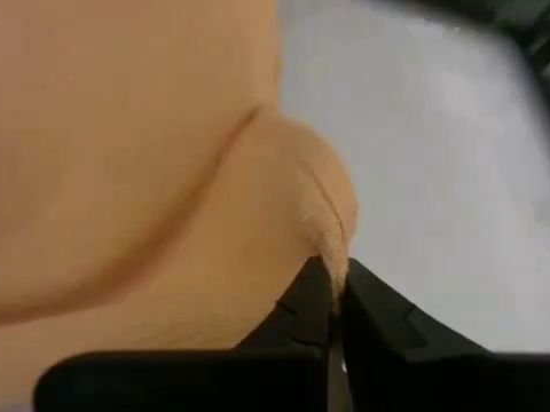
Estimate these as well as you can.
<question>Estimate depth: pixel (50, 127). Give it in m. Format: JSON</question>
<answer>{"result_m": 0.199}</answer>
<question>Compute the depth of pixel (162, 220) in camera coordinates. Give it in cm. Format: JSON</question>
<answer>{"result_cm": 20.1}</answer>
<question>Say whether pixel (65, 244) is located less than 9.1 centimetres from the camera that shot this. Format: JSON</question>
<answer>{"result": false}</answer>
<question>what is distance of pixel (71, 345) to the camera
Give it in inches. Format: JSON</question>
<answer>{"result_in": 6.7}</answer>
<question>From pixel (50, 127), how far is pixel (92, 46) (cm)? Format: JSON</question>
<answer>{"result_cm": 5.4}</answer>
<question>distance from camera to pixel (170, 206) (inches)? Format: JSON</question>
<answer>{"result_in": 8.0}</answer>
